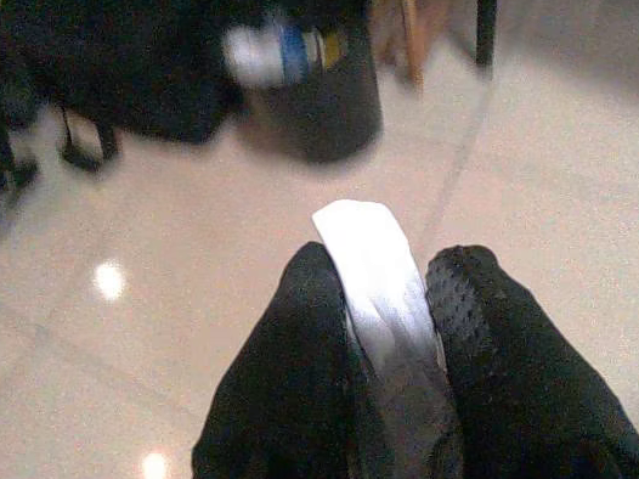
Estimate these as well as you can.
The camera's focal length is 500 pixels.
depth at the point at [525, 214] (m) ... 0.755
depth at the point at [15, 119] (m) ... 1.021
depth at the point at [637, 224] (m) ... 0.703
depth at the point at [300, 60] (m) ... 0.797
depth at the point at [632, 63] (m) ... 0.816
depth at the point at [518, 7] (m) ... 0.932
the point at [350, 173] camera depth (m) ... 0.864
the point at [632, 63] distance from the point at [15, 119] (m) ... 1.176
